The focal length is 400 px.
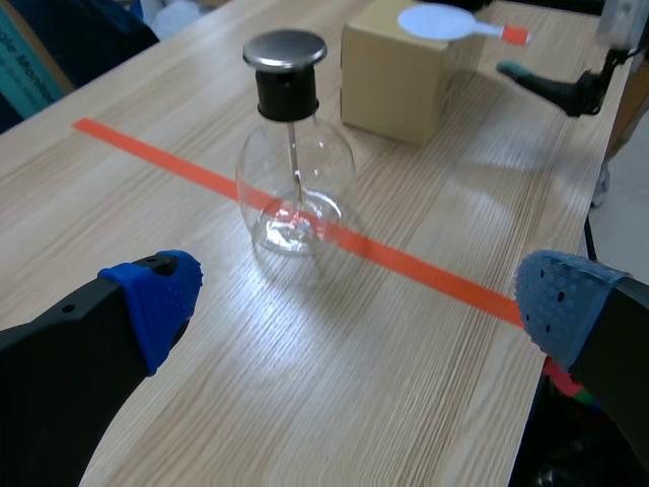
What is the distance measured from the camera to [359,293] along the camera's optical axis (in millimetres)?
305

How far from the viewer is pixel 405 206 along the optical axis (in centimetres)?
35.9

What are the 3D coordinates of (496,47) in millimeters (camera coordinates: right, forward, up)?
(223, 524, 271)

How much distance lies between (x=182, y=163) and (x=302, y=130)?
19.7cm

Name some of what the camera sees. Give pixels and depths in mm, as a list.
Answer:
- box (390, 82): 373 mm
- flask (295, 172): 275 mm

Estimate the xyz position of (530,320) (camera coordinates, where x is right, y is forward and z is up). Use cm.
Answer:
(5.3, 10.3, -1.8)

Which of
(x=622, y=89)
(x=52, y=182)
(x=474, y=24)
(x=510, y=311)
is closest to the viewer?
(x=510, y=311)

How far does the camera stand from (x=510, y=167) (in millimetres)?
384

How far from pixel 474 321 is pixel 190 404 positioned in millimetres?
204

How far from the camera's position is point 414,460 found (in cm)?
23.5

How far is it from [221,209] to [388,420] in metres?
0.229

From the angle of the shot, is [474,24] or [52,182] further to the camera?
[52,182]

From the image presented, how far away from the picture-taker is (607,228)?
4.145 feet

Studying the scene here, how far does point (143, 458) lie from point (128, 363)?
0.200 meters

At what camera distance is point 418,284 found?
12.14 inches

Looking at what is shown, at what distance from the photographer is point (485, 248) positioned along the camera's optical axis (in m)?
0.327

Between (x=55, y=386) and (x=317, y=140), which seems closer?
(x=55, y=386)

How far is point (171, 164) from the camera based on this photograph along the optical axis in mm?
406
